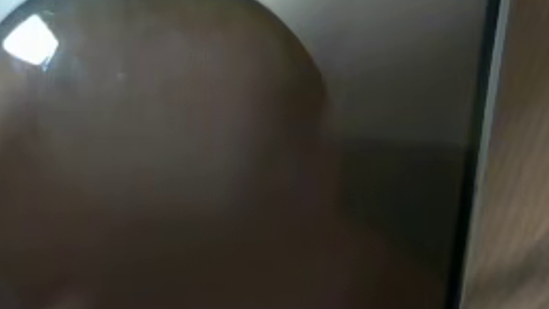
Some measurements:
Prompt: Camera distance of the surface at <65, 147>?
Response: approx. 7.5 cm

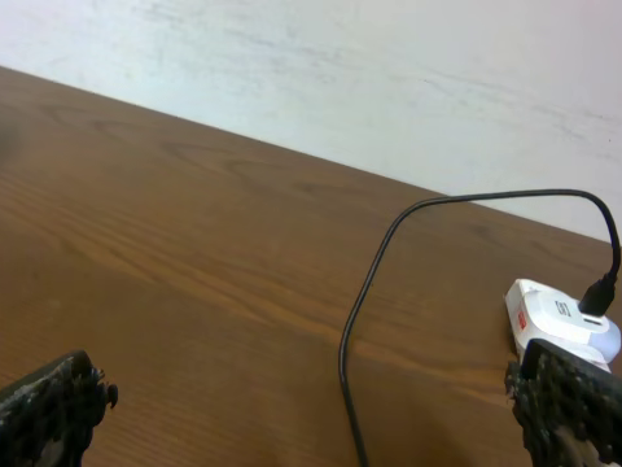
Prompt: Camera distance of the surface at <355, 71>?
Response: approx. 55.7 cm

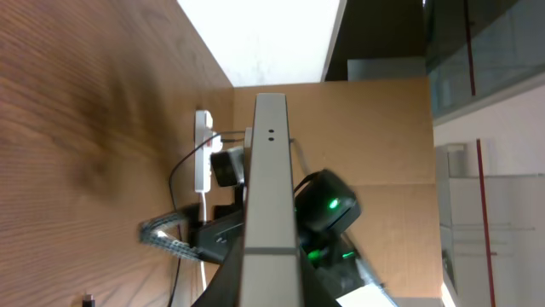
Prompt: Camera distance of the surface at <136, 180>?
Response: approx. 43.6 cm

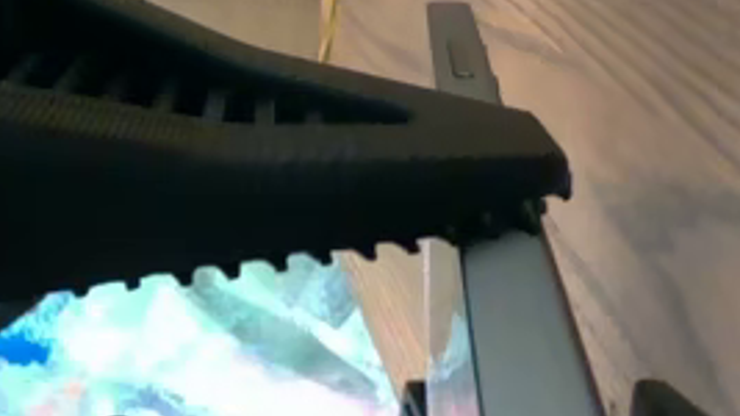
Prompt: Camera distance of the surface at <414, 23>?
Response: approx. 55.1 cm

